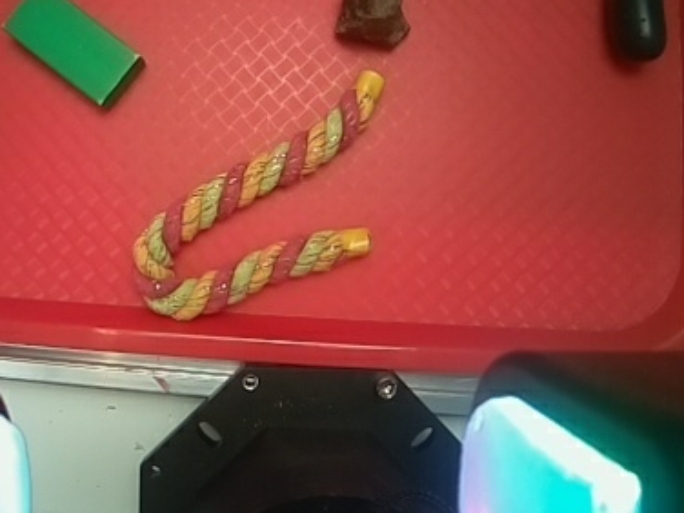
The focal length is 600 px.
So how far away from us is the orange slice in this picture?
This photo doesn't show any orange slice.
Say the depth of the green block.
around 24.8 centimetres
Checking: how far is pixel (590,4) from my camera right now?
around 30.1 centimetres
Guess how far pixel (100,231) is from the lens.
around 26.1 centimetres
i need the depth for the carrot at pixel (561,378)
I can't spot any carrot.
